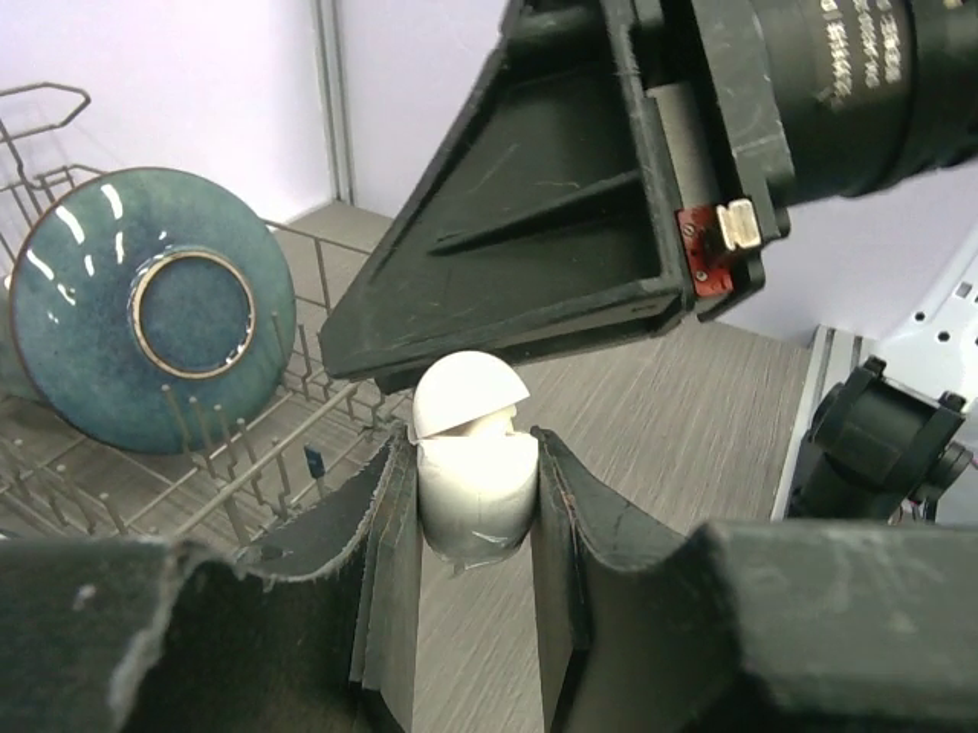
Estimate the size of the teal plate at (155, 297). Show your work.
Real span ≈ 20.1 cm
Edge pixels: (152, 168), (152, 452)
Apparent span = 452 − 168 = 284 px
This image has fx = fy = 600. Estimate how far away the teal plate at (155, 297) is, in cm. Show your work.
Distance from the camera = focal length × real span / apparent span = 600 × 20.1 / 284 = 42.5 cm
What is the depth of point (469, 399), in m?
0.120
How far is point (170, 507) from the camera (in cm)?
45.4
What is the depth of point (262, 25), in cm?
75.6
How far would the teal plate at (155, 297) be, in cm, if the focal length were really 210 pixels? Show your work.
Distance from the camera = focal length × real span / apparent span = 210 × 20.1 / 284 = 14.9 cm
